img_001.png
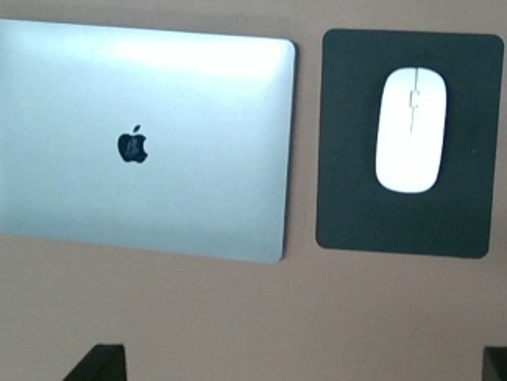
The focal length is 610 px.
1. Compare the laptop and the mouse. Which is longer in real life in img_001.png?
the laptop
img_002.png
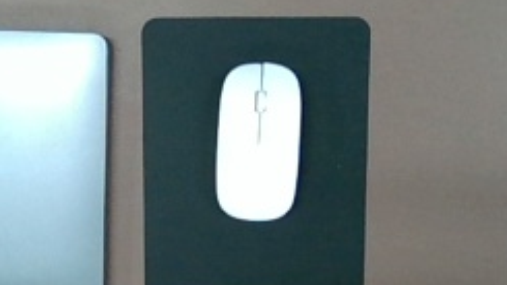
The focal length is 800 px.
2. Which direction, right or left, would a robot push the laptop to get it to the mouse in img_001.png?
right
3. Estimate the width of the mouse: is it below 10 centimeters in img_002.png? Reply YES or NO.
YES
